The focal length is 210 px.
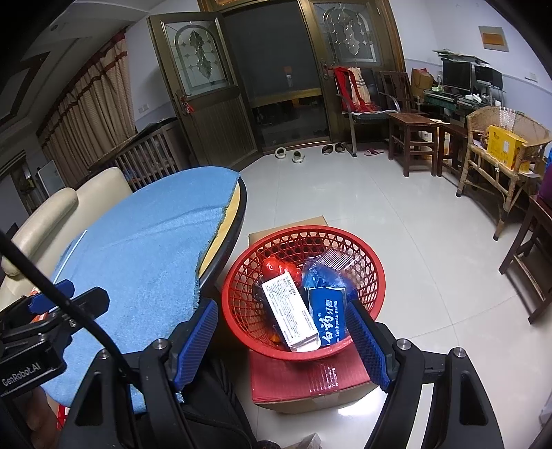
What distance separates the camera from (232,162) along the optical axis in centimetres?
224.6

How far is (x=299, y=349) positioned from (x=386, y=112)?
2125mm

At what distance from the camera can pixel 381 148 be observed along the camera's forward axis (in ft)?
6.749

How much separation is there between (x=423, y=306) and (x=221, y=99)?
7.994 feet

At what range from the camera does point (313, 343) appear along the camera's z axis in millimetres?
278

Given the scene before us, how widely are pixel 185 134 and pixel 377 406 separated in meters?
2.314

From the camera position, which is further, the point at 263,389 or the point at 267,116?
the point at 267,116

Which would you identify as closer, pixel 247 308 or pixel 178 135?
pixel 247 308

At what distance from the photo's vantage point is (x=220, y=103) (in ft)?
6.022

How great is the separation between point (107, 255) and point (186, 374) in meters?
0.551

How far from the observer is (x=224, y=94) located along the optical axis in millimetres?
1833

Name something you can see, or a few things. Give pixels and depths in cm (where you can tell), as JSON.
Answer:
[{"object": "white carton", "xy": [290, 311], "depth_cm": 29.9}, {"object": "red mesh basket", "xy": [366, 262]}, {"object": "round table", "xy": [238, 207], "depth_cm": 42.3}, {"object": "cardboard box", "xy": [311, 380], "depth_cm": 31.1}, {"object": "blue toothpaste box", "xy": [328, 311], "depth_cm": 30.1}, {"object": "blue wrapper", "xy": [321, 273], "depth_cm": 38.7}]

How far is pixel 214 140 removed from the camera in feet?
6.388

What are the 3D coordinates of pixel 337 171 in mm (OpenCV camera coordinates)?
(536, -641, 1817)

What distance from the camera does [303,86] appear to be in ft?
6.863

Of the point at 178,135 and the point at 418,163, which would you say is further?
the point at 178,135

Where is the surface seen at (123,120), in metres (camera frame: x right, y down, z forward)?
(-2.295, -1.804, 2.128)

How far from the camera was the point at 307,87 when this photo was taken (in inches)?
82.66
